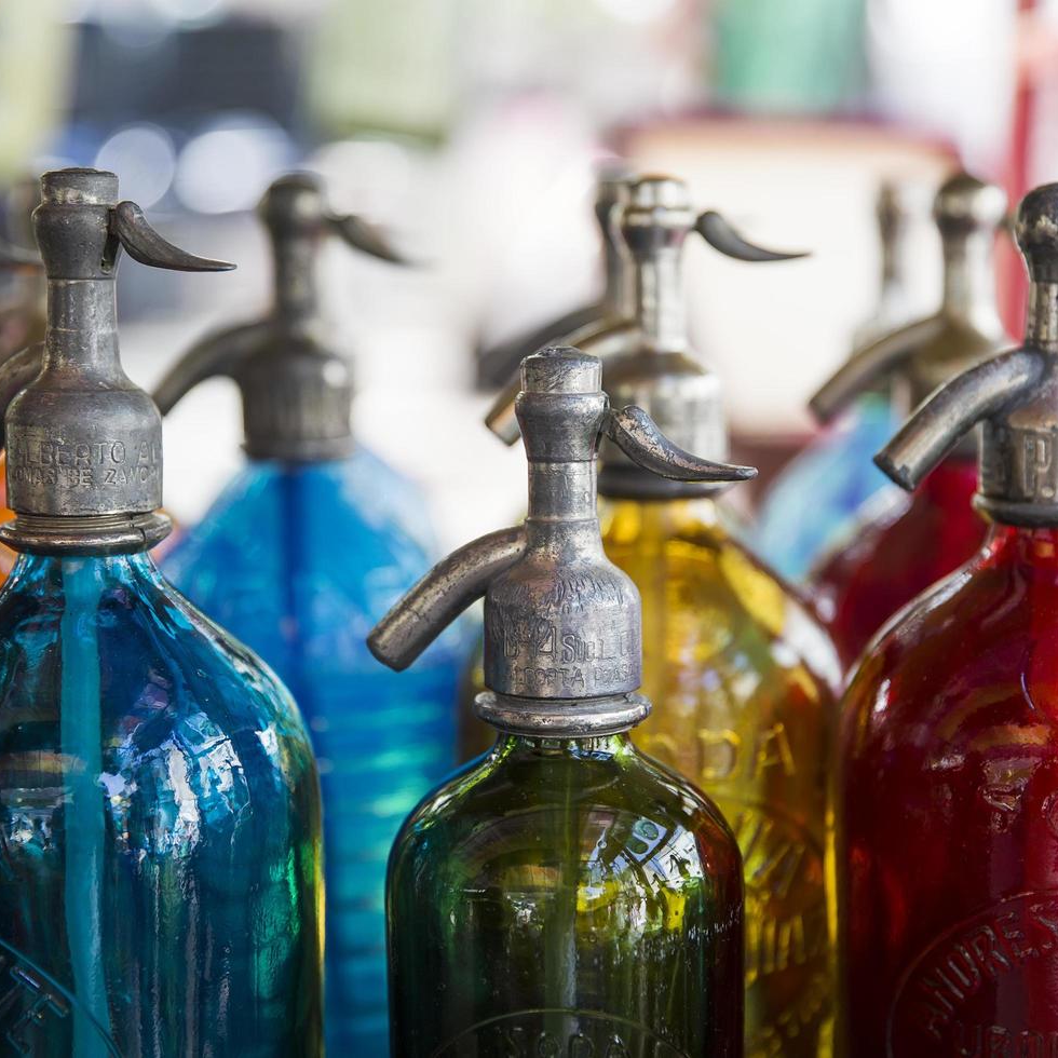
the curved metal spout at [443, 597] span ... 0.046 metres.
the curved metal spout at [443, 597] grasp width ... 0.013 metres.
